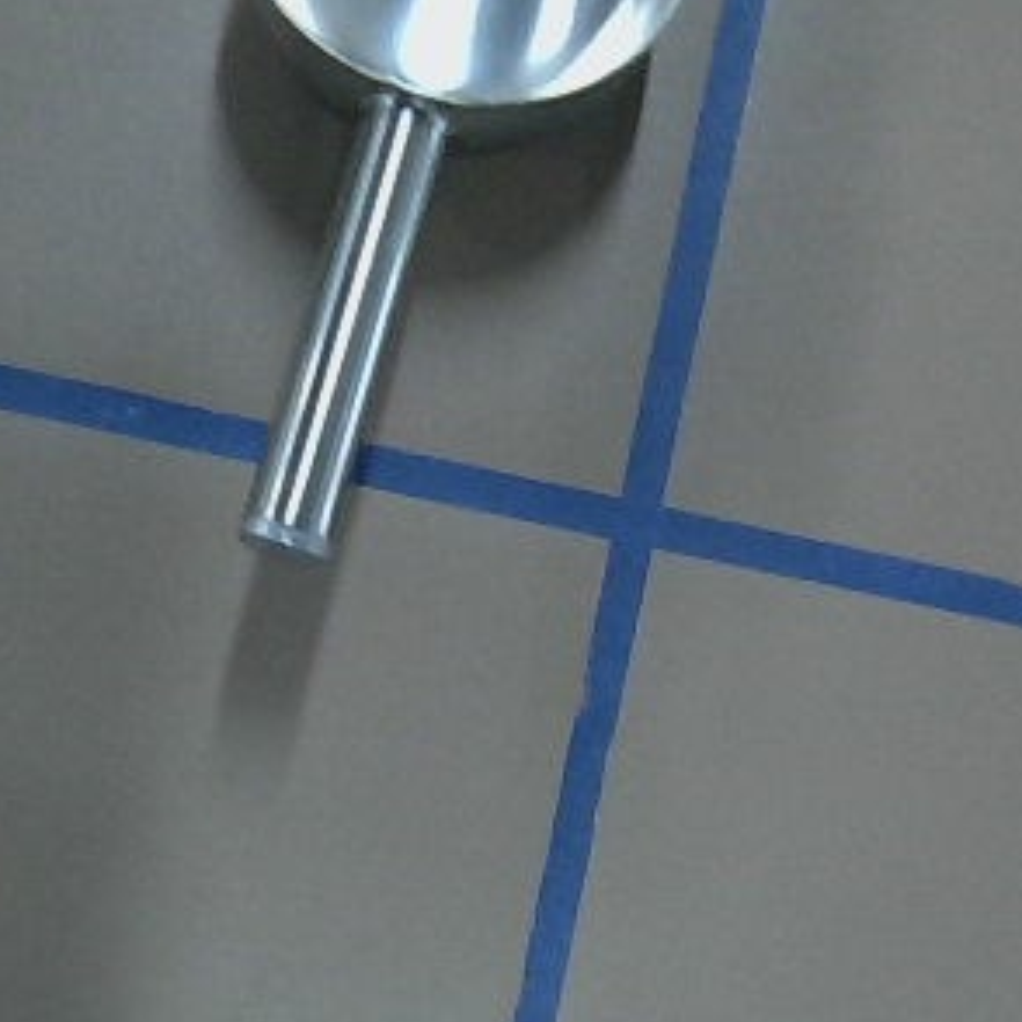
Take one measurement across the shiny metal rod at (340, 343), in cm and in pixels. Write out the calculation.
True size ≈ 9.7 cm
Edge pixels: (283, 552), (408, 99)
Apparent size = √((408 - 283)² + (552 - 99)²) = 470 px
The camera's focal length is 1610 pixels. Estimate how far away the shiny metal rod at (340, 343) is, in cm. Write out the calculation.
Depth = focal length × true size / apparent size = 1610 × 9.7 / 470 = 33.2 cm
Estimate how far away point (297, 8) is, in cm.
33.6
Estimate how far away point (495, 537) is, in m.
0.371
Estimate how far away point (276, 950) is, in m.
0.368
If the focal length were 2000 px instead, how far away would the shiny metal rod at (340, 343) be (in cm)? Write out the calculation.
Depth = focal length × true size / apparent size = 2000 × 9.7 / 470 = 41.3 cm
